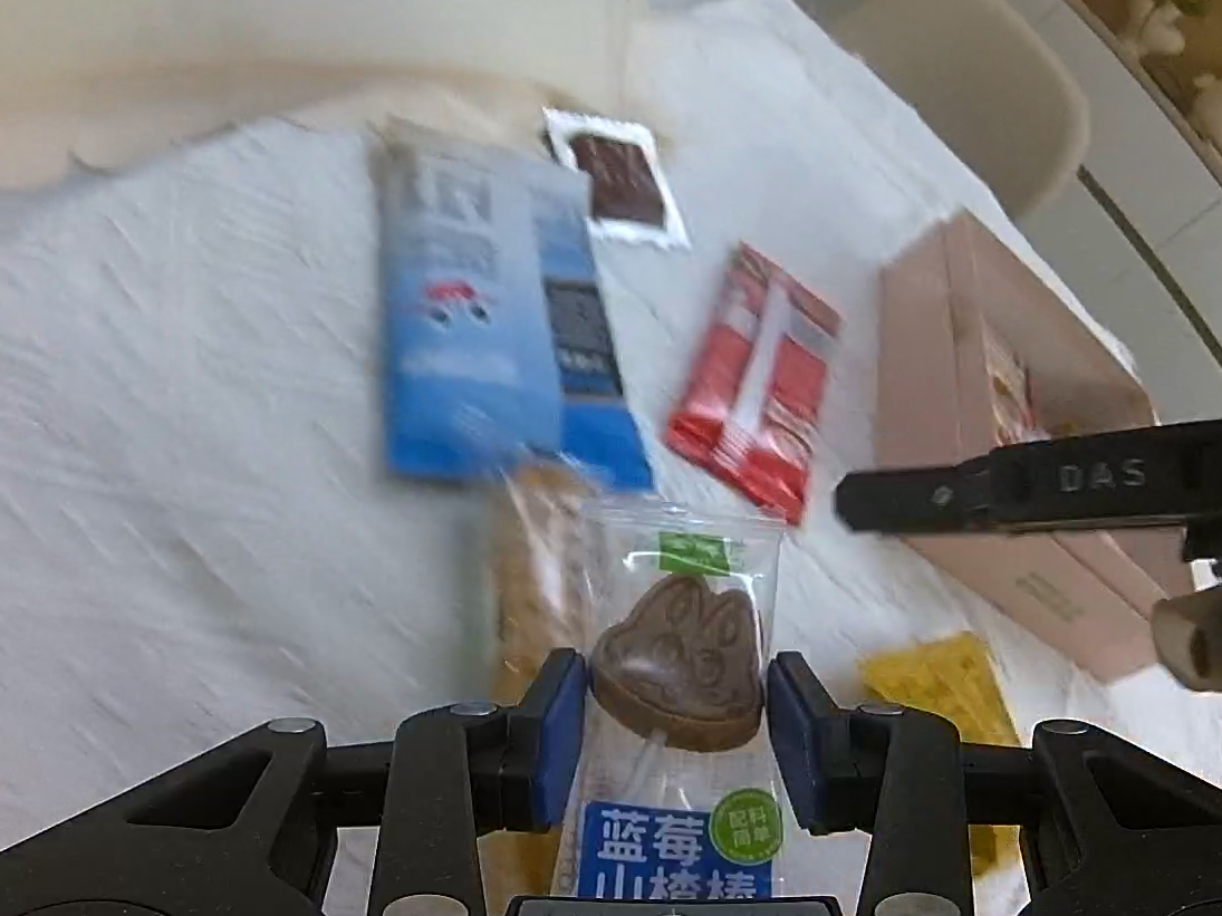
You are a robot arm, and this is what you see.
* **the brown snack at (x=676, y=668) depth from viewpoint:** 0.134 meters
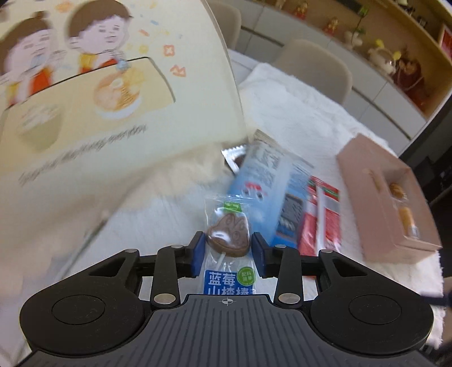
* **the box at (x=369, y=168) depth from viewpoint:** 0.269 meters
